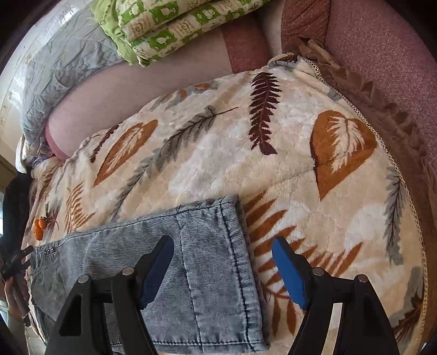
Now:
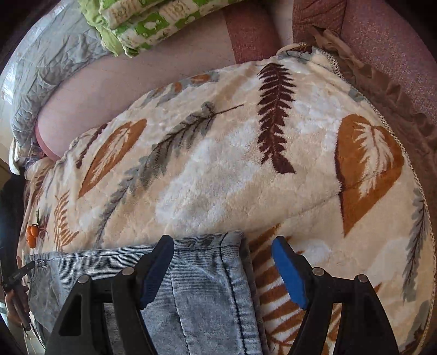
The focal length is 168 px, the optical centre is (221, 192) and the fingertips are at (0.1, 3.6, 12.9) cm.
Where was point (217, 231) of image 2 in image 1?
[218, 196]
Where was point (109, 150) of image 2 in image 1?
[123, 145]
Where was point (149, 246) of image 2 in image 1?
[163, 213]
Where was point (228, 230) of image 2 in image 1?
[226, 194]
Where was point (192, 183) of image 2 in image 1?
[199, 164]
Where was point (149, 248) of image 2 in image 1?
[163, 214]
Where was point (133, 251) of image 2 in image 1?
[149, 218]
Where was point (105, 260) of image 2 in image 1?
[121, 230]
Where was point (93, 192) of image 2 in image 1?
[109, 180]
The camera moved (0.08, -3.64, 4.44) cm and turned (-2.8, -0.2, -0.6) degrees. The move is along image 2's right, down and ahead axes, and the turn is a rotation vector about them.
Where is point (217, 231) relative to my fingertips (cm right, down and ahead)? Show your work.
Match in image 1: (218, 196)
Lens distortion: small
Without the rotation = (218, 196) rotated by (2.8, 0.2, 0.6) degrees = (219, 188)
Shift in y = 188 - 231 = -43 px
Pixels from centre = 188 - 192 = -4 px
Depth = (focal length * move down - pixels from centre * move ahead) / shift = (168 * (-3.64) - (-4) * 4.44) / (-43) = (-611.52 - (-17.76)) / (-43) = -593.76 / (-43) = 13.8 cm
Right of the camera = (x - centre x) * depth / focal length = (217 - 221) * 13.8 / 168 = -0.3 cm
Down from the camera = (y - centre y) * depth / focal length = (231 - 192) * 13.8 / 168 = 3.2 cm
From the fingertips = (right, down, depth) - fingertips = (-0.3, 3.2, 13.8) - (0.1, 3.6, 12.9) = (-0.4, -0.4, 0.9) cm
If I closed now, would that point be between the fingertips? maybe
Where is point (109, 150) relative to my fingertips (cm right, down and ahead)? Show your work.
Match in image 1: (123, 145)
Lens distortion: significant, but it mostly cancels in the depth
Without the rotation = (123, 145) rotated by (2.8, 0.2, 0.6) degrees = (123, 135)
Shift in y = 135 - 150 = -15 px
Pixels from centre = 135 - 192 = -57 px
Depth = (focal length * move down - pixels from centre * move ahead) / shift = (168 * (-3.64) - (-57) * 4.44) / (-15) = (-611.52 - (-253.08)) / (-15) = -358.44 / (-15) = 23.9 cm
Right of the camera ~ -19.5 cm
Down from the camera ~ -7.4 cm
From the fingertips = (right, down, depth) - fingertips = (-19.5, -7.4, 23.9) - (0.1, 3.6, 12.9) = (-19.6, -11.0, 11.0) cm
If I closed now, would that point be between the fingertips? no
